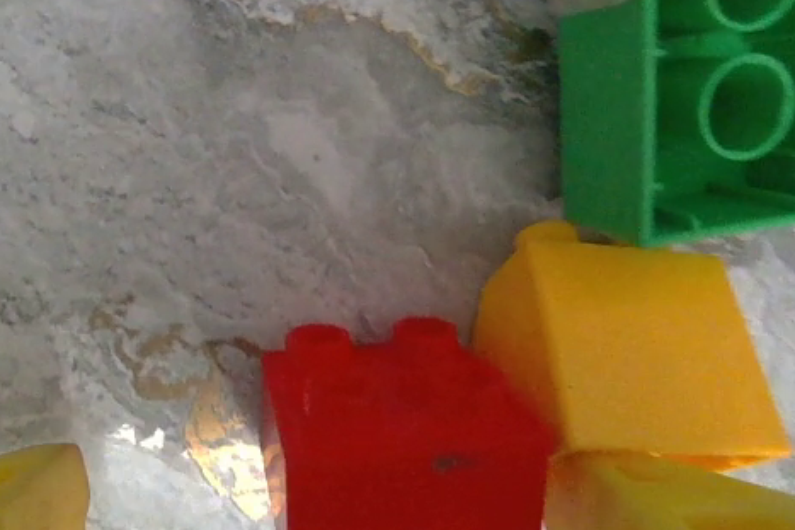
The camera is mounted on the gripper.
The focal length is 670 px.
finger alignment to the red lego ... Right 1.1 cm, then up 1.5 cm
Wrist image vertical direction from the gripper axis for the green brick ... Up
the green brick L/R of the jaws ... Right
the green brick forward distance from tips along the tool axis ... 1.4 cm
